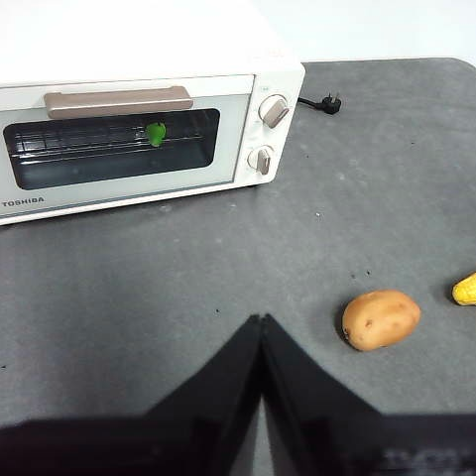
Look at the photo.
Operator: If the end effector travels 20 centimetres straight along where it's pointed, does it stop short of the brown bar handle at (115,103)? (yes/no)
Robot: yes
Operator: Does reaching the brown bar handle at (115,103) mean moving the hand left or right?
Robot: left
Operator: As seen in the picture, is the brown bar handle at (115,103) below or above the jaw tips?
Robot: above
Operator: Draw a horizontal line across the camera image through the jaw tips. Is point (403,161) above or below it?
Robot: above
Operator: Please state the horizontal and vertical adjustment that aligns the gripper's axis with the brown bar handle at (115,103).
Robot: left by 13.5 centimetres, up by 4.2 centimetres
